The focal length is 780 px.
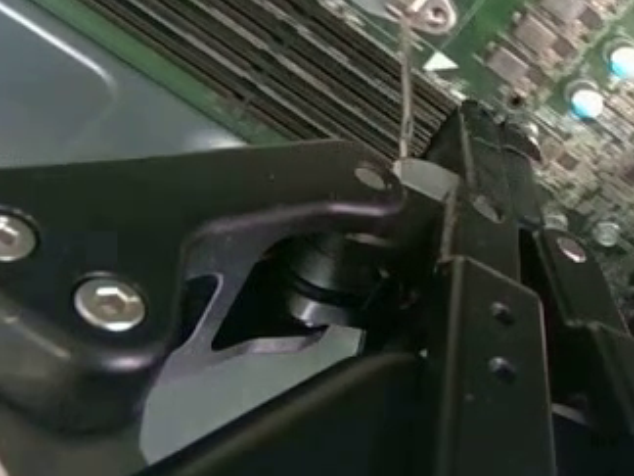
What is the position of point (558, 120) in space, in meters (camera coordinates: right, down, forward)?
(0.067, -0.033, 0.208)

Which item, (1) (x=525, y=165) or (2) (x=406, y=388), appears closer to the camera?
(2) (x=406, y=388)

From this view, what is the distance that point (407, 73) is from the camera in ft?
0.671

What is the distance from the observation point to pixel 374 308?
11.4cm

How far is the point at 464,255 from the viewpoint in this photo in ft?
0.337

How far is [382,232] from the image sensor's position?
4.26 inches

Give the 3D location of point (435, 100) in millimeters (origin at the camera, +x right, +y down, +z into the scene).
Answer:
(33, -38, 209)

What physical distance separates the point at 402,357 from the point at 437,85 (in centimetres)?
13.5

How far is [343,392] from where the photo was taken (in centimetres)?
8.0

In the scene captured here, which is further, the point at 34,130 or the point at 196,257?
the point at 34,130

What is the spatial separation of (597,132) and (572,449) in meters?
0.144

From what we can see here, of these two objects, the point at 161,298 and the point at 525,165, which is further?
the point at 525,165

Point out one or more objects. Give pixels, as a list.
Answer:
- thin wire locking lever (406, 73)

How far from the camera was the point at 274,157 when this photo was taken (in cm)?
10.4

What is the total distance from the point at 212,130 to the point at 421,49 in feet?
0.208

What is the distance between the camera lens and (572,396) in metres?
0.095

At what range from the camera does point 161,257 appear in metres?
0.080

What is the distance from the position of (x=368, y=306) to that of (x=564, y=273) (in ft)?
0.097
